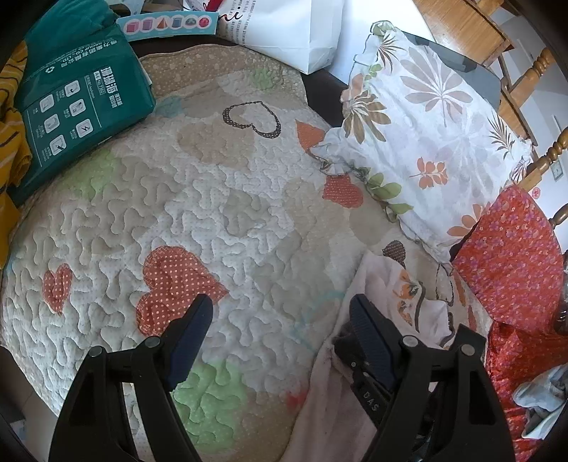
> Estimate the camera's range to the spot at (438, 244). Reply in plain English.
It's roughly 41.5 centimeters from the lens.
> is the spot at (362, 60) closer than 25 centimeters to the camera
no
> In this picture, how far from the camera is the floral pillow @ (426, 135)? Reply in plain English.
That's 32.6 centimeters.
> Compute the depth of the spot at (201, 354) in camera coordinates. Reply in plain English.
The spot at (201, 354) sits about 16.4 centimeters away.
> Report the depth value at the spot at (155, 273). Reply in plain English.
It's 18.0 centimeters away.
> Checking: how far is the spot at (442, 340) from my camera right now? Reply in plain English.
I'd say 30.3 centimeters.
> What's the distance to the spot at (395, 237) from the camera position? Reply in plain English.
Approximately 38.6 centimeters.
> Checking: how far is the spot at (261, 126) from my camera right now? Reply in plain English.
That's 34.3 centimeters.
